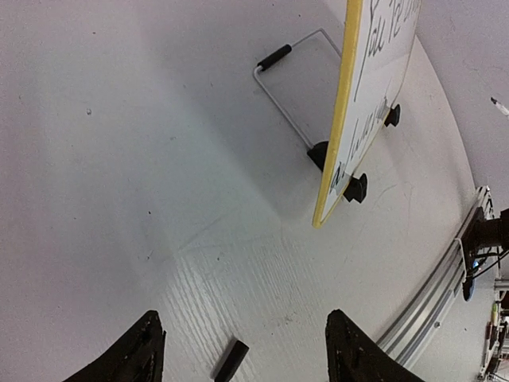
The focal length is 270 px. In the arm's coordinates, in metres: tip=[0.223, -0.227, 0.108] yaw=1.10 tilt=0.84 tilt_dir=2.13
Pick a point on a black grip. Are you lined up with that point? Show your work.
Black grip: at (283, 51)
Where the gripper would land, going straight down: (176, 288)
Gap right in the picture ≈ 0.097 m
Gap up in the picture ≈ 0.240 m
Picture right, in the arm's axes = (cos(yaw), sin(yaw)) = (cos(1.10), sin(1.10)) = (0.454, 0.891)
Picture up, in the arm's axes = (-sin(yaw), cos(yaw)) = (-0.891, 0.454)
Move = gap right × picture right + gap up × picture up = 0.097 × (0.454, 0.891) + 0.240 × (-0.891, 0.454) = (-0.170, 0.195) m
Goal = tip + move = (0.223, -0.227) + (-0.170, 0.195) = (0.053, -0.032) m
Distance to move = √((-0.170)² + 0.195²) = 0.259 m
Lined up (within 0.02 m)? 0.259 ≥ 0.02, so no
